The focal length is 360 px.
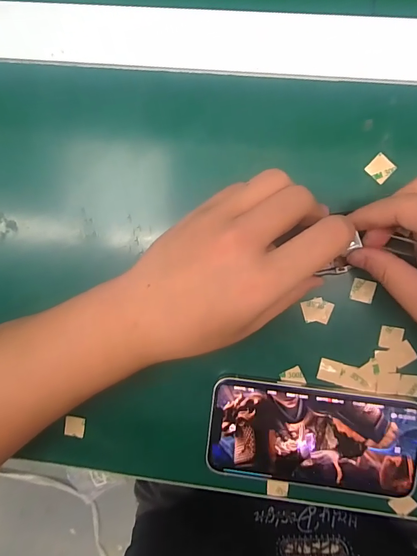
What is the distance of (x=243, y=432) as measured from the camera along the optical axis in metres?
0.256

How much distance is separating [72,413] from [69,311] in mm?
103

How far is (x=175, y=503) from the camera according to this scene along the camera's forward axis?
1.393ft

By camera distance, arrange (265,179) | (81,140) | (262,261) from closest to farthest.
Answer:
1. (262,261)
2. (265,179)
3. (81,140)

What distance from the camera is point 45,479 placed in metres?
1.148

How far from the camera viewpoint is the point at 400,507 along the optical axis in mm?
260

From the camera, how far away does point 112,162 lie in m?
0.923

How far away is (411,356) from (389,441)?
61 mm

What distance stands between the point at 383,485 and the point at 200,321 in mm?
185

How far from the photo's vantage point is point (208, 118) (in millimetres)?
991

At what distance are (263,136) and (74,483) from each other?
3.886ft

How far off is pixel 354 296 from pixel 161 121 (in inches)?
33.36

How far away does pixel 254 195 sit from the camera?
200mm

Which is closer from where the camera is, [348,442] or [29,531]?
[348,442]

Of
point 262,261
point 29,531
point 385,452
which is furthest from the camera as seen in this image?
point 29,531

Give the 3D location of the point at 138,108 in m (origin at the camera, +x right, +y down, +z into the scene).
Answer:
(-0.176, -0.426, 0.905)

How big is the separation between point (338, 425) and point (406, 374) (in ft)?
0.195

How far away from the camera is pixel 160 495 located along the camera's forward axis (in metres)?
0.430

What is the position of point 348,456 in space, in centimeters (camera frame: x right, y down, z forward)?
(9.8, 12.5, 25.2)

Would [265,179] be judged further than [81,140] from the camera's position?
No

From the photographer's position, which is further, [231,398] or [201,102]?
[201,102]

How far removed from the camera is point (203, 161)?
1043 mm

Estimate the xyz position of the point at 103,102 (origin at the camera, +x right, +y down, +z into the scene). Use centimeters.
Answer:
(-24.9, -41.8, 85.6)
